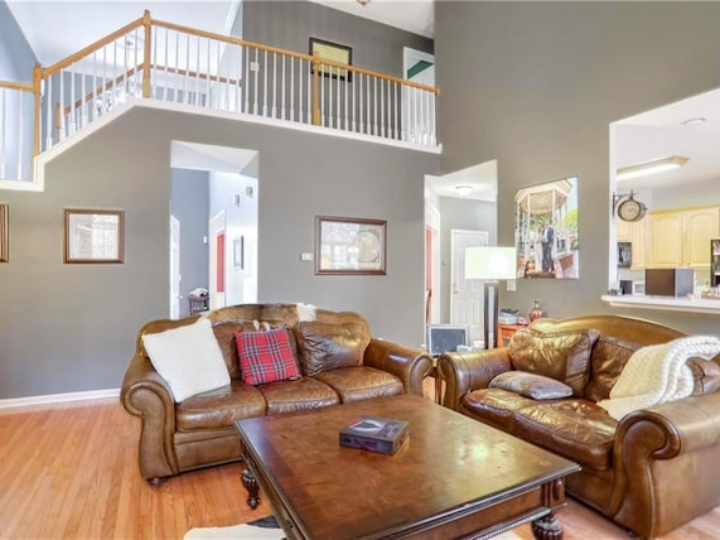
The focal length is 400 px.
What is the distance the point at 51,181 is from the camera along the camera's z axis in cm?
367

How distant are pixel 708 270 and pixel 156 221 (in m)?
7.00

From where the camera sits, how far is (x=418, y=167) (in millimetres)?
5435

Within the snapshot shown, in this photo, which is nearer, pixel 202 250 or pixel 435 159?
pixel 435 159

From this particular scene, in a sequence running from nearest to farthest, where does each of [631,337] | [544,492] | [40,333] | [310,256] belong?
1. [544,492]
2. [631,337]
3. [40,333]
4. [310,256]

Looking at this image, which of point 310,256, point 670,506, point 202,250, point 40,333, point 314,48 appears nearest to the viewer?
point 670,506

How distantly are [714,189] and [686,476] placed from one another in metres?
5.37

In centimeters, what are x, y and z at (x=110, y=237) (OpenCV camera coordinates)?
(-248, -32, 389)

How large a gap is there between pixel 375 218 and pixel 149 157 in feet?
8.75

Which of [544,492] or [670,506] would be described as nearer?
[544,492]

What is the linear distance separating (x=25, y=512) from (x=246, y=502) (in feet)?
3.61

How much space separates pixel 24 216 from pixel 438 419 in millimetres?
4022

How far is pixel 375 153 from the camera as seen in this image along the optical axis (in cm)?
518

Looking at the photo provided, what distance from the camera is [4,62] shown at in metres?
4.87

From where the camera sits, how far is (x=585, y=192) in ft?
12.4

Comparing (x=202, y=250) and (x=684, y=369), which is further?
(x=202, y=250)

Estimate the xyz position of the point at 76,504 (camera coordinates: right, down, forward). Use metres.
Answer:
(-1.50, 1.23, 2.06)

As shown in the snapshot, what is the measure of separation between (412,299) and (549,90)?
9.32 ft

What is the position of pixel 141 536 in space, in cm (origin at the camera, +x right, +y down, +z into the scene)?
(-101, 124, 182)

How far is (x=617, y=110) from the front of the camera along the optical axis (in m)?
3.56

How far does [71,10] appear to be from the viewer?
209 inches

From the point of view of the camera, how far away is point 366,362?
131 inches

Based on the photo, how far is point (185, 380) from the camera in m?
2.42
